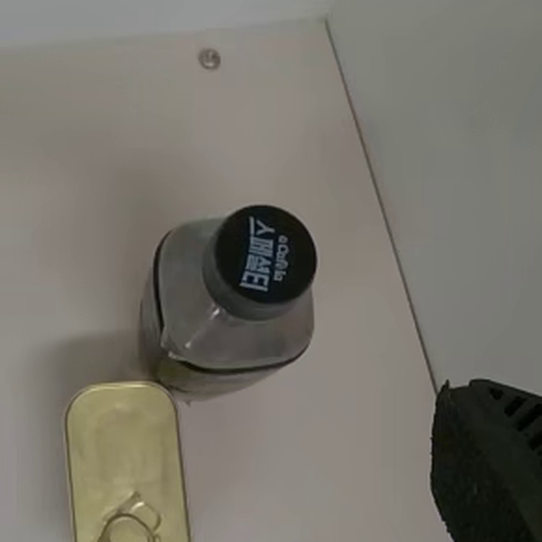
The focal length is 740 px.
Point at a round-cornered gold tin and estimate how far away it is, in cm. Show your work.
Position in the image: (120, 427)
Endpoints: (70, 494), (182, 482)
Size in the image = √((182 − 70)² + (494 − 482)²) = 113 px
Physical size ≈ 5.3 cm
Distance from the camera = focal length × physical size / size in the image = 740 × 5.3 / 113 = 34.7 cm
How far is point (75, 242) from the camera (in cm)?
41.8
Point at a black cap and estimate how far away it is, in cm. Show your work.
Position in the image: (262, 249)
Endpoints: (258, 319), (269, 206)
Size in the image = √((269 − 258)² + (319 − 206)²) = 114 px
Physical size ≈ 4.2 cm
Distance from the camera = focal length × physical size / size in the image = 740 × 4.2 / 114 = 27.3 cm
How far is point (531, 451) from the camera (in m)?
0.092
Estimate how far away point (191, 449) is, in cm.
40.9
